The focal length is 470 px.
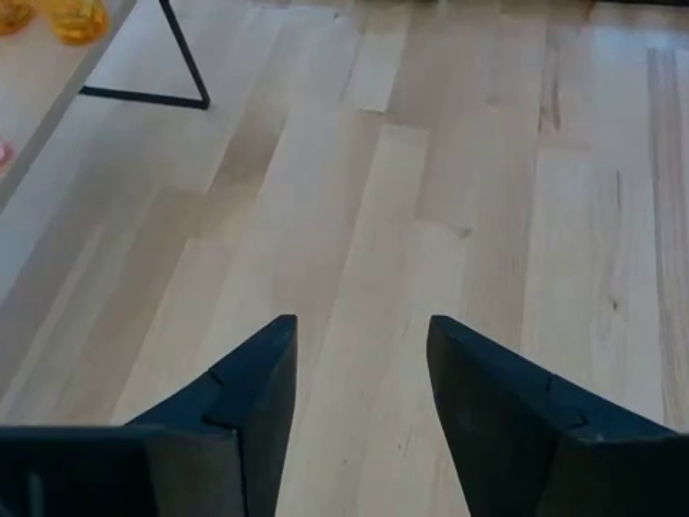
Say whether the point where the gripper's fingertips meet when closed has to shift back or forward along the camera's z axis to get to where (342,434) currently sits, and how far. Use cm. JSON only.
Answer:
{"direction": "forward", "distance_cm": 21.4}

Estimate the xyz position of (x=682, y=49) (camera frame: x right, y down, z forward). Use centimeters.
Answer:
(33.5, -20.7, 47.7)

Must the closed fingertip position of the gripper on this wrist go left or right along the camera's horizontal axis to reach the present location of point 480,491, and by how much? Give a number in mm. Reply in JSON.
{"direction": "right", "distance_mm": 19}

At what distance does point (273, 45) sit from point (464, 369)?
0.509 metres

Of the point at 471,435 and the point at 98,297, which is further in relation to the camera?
the point at 98,297

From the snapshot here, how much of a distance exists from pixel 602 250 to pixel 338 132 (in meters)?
0.250

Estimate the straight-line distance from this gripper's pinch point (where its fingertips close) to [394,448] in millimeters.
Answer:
238

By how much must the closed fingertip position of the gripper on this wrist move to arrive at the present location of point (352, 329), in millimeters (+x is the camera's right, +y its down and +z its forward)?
(1, 35, 248)

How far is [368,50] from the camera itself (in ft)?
1.635

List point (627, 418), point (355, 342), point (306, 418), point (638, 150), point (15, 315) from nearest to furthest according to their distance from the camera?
1. point (627, 418)
2. point (306, 418)
3. point (355, 342)
4. point (15, 315)
5. point (638, 150)

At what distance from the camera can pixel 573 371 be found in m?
0.337

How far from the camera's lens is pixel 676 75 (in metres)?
0.461

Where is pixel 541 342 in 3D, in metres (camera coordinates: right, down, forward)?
(0.144, 0.062, 0.347)

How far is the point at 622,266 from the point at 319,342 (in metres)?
0.244

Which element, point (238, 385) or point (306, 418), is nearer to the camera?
point (238, 385)

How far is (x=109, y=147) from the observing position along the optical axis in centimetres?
45.6

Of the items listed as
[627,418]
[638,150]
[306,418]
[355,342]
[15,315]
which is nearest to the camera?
[627,418]

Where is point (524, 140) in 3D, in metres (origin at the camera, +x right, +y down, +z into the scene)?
(0.164, -0.108, 0.433)

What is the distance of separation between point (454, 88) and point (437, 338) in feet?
1.384

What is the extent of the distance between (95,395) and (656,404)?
40.5 centimetres

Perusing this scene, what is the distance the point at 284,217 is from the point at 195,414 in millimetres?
352

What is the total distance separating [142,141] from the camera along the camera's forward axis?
45.7cm

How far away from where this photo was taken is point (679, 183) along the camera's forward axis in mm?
405

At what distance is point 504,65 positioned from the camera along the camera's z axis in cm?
47.8

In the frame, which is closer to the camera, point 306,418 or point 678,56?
point 306,418

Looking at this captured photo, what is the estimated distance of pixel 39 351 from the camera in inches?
14.24

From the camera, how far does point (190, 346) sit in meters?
0.358
